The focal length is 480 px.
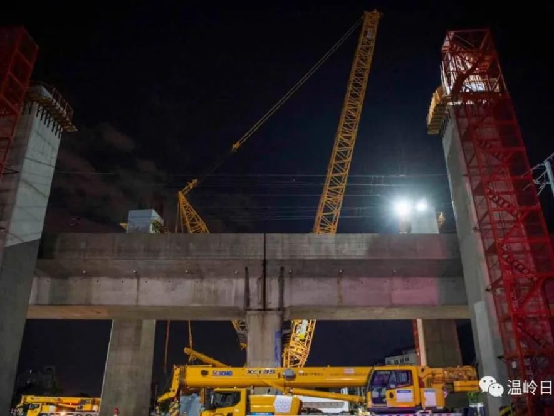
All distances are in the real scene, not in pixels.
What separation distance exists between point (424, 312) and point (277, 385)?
1253cm

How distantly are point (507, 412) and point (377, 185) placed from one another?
2505 cm

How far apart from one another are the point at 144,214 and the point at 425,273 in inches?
1469

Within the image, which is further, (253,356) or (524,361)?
(253,356)

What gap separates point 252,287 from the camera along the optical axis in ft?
90.0

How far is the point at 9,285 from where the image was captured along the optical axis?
21884 millimetres

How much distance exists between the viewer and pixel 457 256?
2572 centimetres

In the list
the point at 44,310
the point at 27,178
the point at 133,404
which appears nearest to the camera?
the point at 27,178

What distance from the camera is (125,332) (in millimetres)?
37547

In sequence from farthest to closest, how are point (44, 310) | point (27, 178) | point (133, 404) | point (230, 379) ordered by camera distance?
point (133, 404) → point (44, 310) → point (27, 178) → point (230, 379)

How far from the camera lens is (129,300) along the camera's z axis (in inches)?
1083

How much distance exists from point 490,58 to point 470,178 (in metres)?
8.00

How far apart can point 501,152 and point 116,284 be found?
73.4 feet

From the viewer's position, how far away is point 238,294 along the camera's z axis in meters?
27.5

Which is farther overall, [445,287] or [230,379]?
[445,287]

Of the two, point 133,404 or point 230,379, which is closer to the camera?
point 230,379

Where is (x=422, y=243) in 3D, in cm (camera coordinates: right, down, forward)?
(782, 193, 2587)

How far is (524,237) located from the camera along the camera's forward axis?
2285cm

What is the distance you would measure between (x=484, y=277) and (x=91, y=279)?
21.3 meters

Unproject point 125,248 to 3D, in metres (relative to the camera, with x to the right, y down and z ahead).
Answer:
(-8.22, 2.21, 25.71)

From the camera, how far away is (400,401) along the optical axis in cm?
1912

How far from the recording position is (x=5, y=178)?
23.2 metres

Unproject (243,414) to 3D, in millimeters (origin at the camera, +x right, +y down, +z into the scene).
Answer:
(-1340, 8223, 19028)
